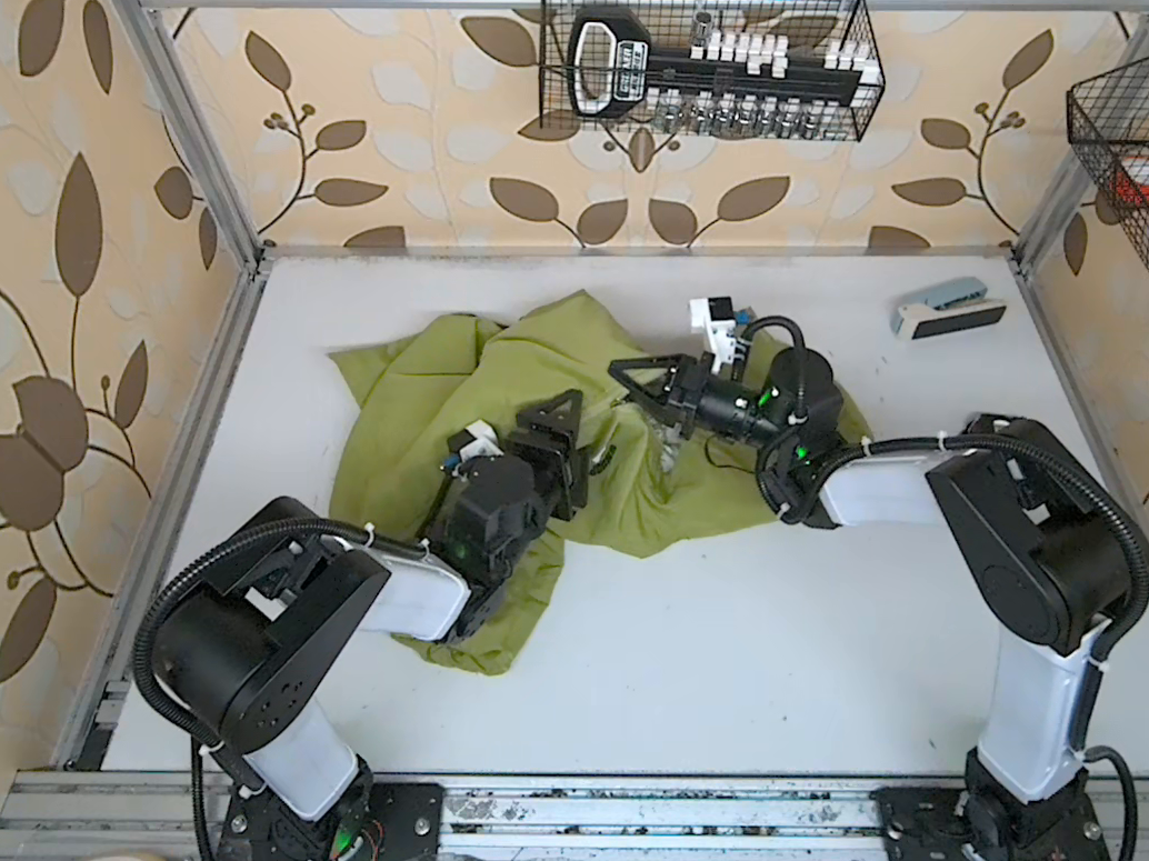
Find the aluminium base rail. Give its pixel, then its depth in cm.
(181, 824), 76.8 cm
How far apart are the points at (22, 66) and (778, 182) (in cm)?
90.6
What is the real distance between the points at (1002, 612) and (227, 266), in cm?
111.6
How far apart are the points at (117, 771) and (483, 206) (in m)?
0.798
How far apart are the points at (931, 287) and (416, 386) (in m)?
0.739
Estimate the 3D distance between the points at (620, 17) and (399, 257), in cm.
55.7
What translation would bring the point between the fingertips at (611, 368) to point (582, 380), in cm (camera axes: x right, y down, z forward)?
-3.0, 1.4, 1.6
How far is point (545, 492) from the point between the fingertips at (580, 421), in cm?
12.5
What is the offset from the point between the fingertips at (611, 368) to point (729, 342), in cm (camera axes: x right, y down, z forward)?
12.4, -2.7, 0.3
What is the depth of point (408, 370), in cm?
101.9
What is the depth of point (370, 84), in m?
1.045
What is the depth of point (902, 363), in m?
1.110
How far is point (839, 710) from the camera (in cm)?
83.8
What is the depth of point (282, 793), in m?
0.610
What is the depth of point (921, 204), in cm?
120.2
